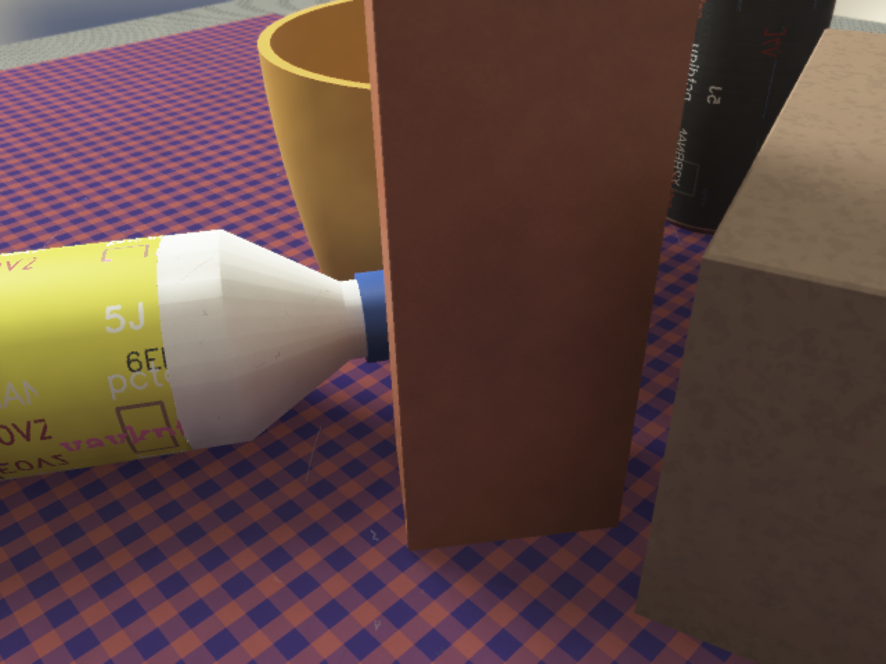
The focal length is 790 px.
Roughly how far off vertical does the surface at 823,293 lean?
0°
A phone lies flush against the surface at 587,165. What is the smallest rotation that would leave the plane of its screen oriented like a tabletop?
90°
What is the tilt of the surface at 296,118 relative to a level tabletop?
86°
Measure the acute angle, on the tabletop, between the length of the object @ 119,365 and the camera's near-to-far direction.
78°
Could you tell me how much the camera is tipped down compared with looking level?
35°
